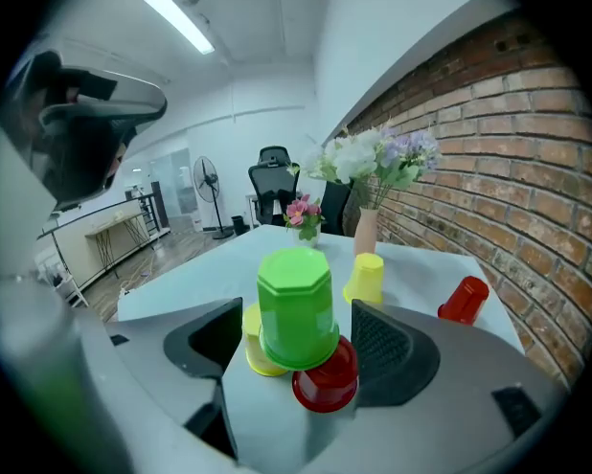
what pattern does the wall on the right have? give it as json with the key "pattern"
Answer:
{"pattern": "brick"}
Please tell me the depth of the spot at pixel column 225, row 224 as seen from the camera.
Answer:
Roughly 107.9 inches
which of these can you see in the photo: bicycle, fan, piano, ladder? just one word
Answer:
fan
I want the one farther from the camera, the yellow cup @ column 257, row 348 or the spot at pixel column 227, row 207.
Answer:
The spot at pixel column 227, row 207
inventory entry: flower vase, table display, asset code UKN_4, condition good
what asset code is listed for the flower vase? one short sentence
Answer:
the vase's asset code is UKN_4.
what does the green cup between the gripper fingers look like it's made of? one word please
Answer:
plastic
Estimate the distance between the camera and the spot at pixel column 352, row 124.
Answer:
Roughly 42.2 inches
